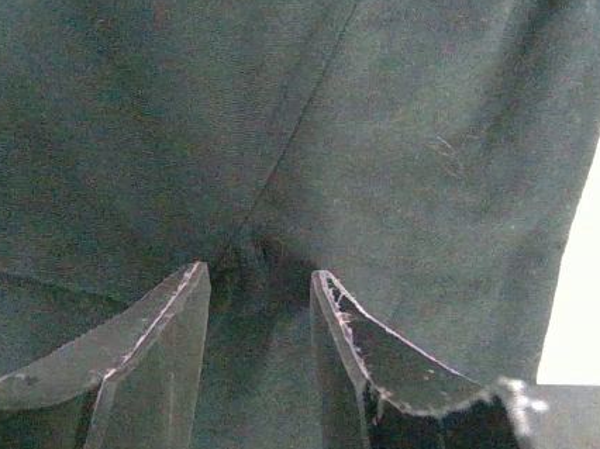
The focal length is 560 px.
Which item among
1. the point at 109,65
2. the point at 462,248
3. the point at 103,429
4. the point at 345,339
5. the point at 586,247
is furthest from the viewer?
the point at 586,247

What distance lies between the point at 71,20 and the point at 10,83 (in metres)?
0.02

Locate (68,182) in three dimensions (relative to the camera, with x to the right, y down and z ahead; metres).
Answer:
(-0.057, -0.010, 0.133)

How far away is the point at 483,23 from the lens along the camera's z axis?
0.569ft

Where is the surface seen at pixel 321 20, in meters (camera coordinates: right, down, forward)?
(0.006, -0.055, 0.149)

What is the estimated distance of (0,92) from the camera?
4.88 inches

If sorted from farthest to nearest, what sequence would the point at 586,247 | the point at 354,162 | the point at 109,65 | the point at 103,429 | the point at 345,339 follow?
1. the point at 586,247
2. the point at 354,162
3. the point at 109,65
4. the point at 345,339
5. the point at 103,429

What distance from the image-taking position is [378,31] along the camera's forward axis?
0.517 ft

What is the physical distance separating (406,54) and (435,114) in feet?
0.07

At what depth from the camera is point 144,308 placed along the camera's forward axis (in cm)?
10.9

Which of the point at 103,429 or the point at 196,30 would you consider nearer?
the point at 103,429

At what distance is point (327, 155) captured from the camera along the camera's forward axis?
156 mm

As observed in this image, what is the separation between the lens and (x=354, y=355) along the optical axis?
0.09 m

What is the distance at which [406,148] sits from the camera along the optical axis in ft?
0.55

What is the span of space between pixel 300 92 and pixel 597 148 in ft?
0.40

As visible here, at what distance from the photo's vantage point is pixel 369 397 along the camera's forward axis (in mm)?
70

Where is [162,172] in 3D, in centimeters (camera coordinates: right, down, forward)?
(-3.5, -1.3, 14.0)

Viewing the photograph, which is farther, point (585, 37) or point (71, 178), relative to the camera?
point (585, 37)

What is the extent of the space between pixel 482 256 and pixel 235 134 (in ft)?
0.31

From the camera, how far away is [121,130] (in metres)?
0.14

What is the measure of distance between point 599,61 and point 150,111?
15.7cm

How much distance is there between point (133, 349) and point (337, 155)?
3.47 inches

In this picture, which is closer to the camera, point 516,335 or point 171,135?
point 171,135
